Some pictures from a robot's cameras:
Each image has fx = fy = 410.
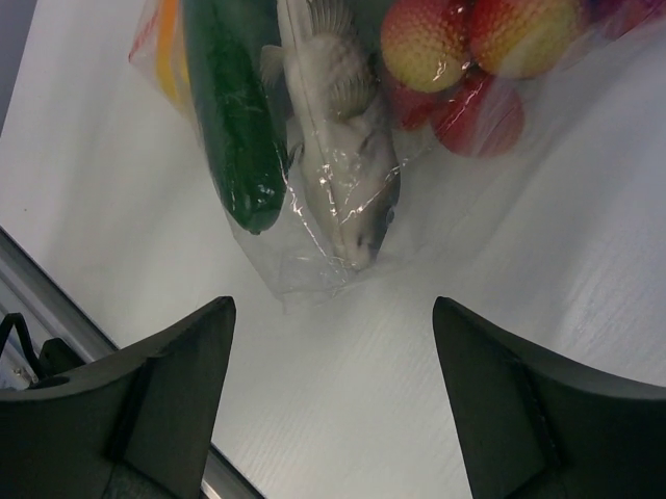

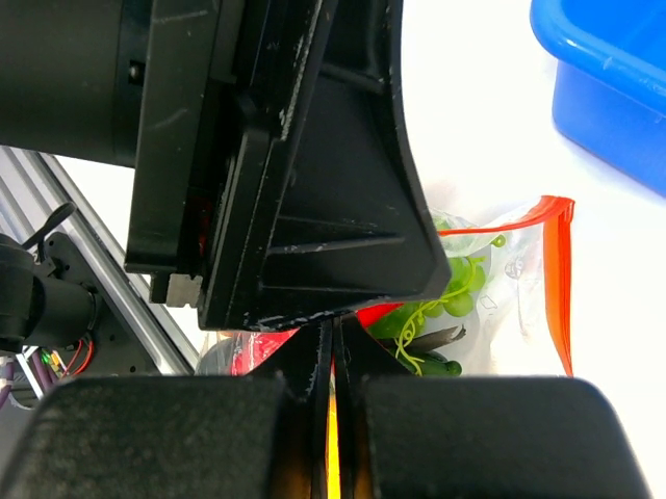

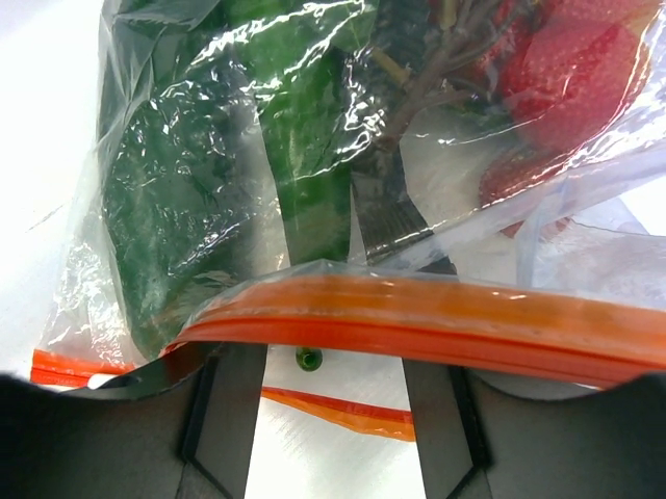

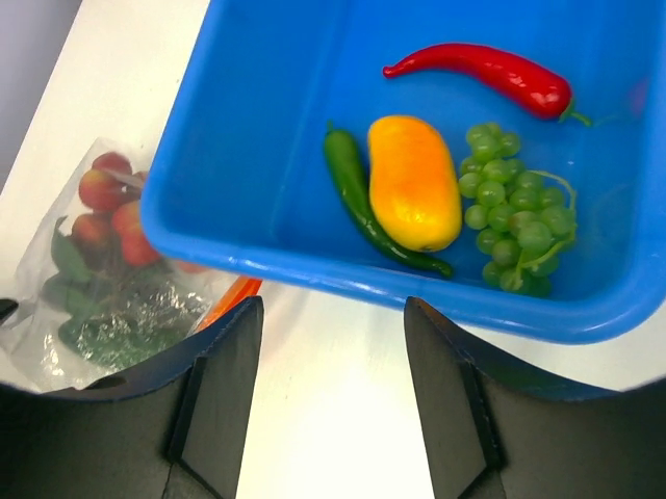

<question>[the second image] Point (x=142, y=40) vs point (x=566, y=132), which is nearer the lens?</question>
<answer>point (x=142, y=40)</answer>
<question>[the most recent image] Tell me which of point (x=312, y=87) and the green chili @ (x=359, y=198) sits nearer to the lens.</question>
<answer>the green chili @ (x=359, y=198)</answer>
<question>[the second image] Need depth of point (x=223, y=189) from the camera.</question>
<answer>3 in</answer>
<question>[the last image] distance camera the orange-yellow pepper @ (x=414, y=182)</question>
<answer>11 in</answer>
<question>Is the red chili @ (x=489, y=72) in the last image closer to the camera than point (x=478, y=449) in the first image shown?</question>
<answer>no</answer>
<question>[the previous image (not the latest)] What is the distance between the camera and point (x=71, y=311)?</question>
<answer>7 in</answer>
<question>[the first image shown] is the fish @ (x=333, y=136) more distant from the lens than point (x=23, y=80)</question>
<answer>no</answer>
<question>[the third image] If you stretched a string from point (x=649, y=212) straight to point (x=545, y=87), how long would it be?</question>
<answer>3 in</answer>
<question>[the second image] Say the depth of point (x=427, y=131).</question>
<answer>14 in</answer>
